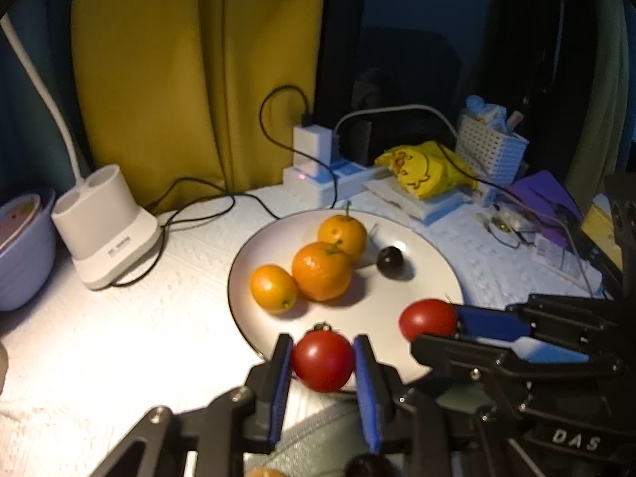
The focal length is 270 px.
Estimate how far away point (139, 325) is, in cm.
18.1
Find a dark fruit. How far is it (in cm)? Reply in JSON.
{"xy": [369, 472], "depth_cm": 10.7}
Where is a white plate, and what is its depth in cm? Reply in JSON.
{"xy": [431, 264], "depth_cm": 22.8}
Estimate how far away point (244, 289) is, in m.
0.192
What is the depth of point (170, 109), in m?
0.207
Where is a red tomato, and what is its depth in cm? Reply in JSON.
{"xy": [322, 360], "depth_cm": 10.3}
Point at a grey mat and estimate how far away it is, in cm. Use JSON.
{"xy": [310, 438], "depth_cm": 13.9}
